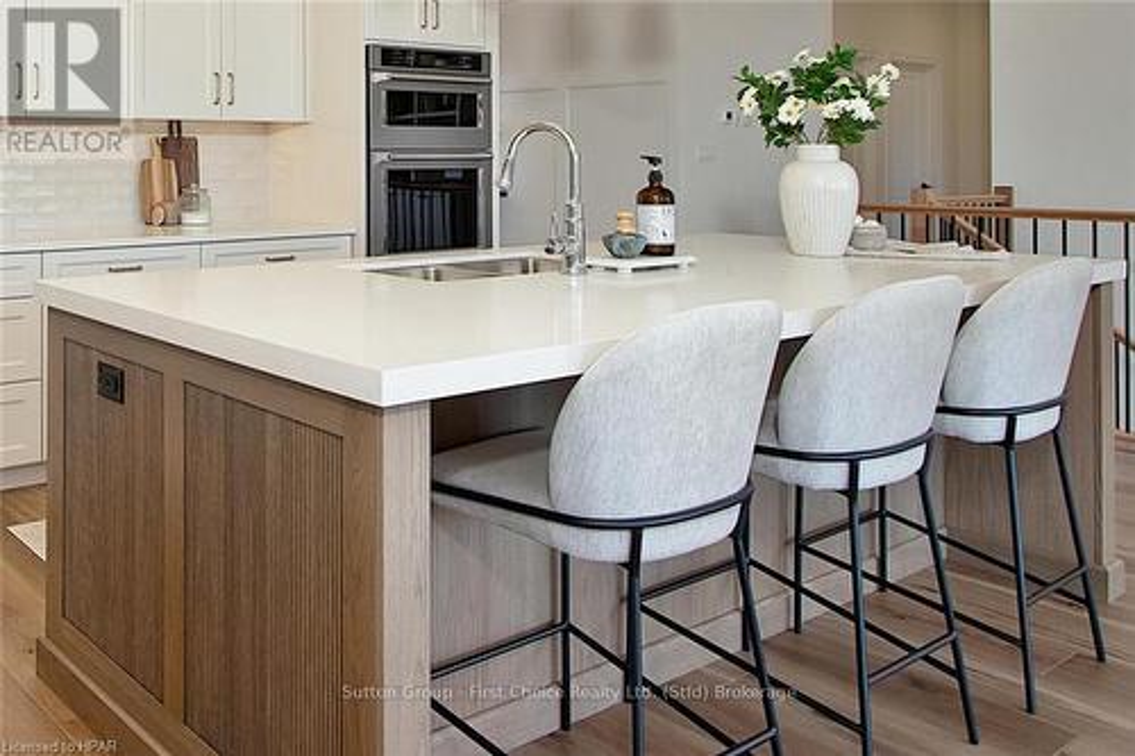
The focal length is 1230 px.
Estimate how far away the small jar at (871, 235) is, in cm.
360.7
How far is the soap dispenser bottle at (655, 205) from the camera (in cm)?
313.9
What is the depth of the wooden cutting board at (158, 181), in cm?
514.5
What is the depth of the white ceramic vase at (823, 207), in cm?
347.9
